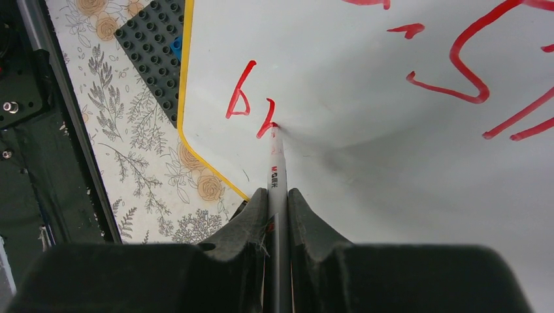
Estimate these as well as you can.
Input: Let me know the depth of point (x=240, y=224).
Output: roughly 9.5 centimeters
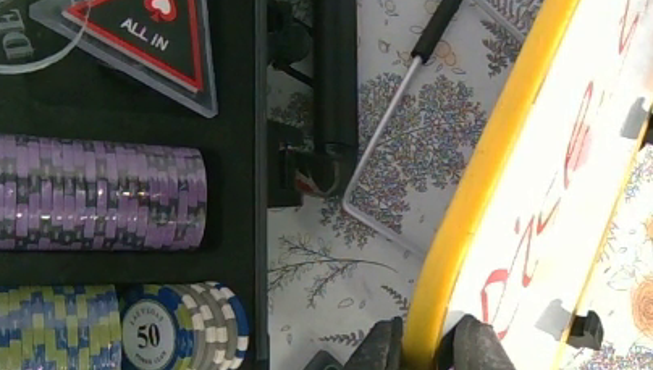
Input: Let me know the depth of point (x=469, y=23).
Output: roughly 40.6 centimeters
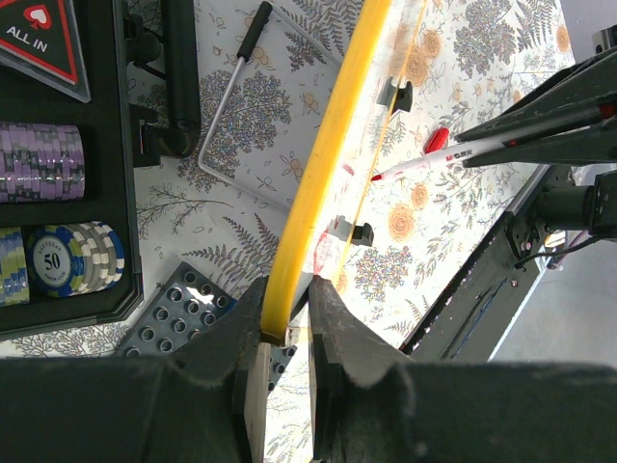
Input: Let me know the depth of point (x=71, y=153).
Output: roughly 20.6 centimeters
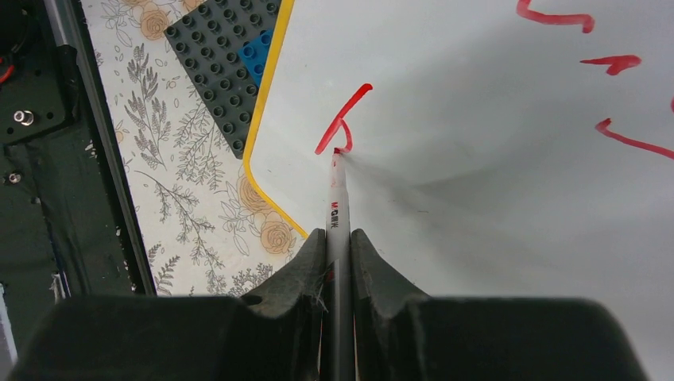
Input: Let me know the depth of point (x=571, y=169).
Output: roughly 12.6 centimeters
